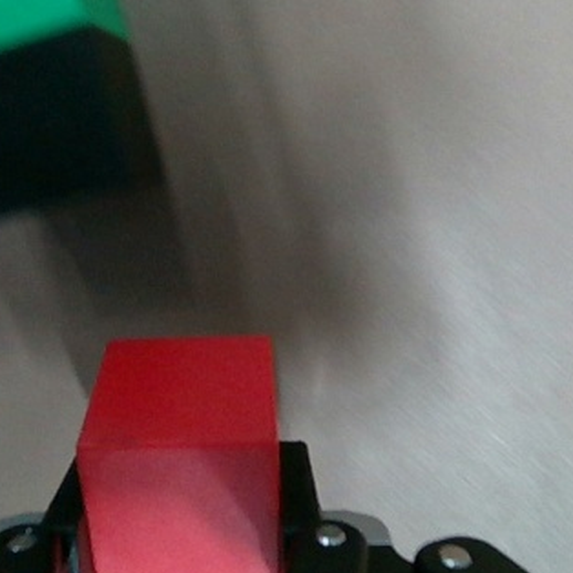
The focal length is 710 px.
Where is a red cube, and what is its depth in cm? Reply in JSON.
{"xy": [181, 437], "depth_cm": 12.8}
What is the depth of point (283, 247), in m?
0.176
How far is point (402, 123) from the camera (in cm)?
16.9
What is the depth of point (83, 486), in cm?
13.0
